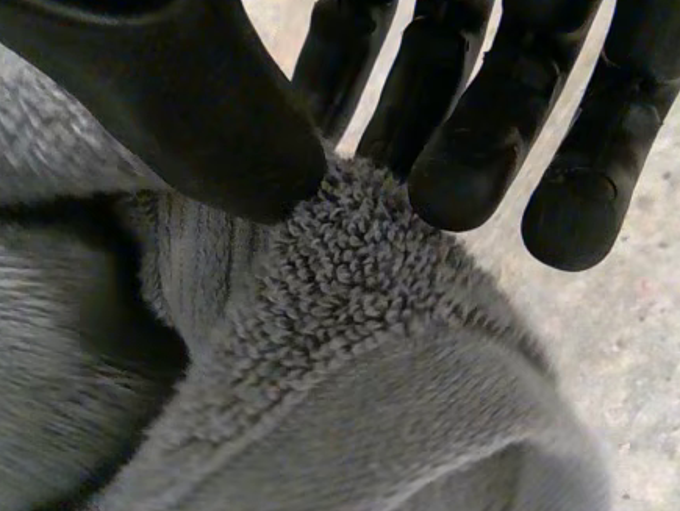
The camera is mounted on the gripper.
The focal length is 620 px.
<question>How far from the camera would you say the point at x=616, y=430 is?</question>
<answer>approximately 49.9 cm</answer>
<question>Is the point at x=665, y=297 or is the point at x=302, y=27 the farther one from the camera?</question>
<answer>the point at x=302, y=27</answer>
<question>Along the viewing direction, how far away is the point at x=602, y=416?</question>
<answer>approximately 50.6 cm</answer>
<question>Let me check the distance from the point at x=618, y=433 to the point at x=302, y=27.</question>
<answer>approximately 55.7 cm</answer>
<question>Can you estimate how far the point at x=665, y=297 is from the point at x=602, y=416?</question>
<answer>approximately 11.3 cm</answer>
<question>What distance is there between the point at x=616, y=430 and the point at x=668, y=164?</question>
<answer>approximately 22.8 cm</answer>
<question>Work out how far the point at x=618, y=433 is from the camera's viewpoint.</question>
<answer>approximately 49.7 cm</answer>
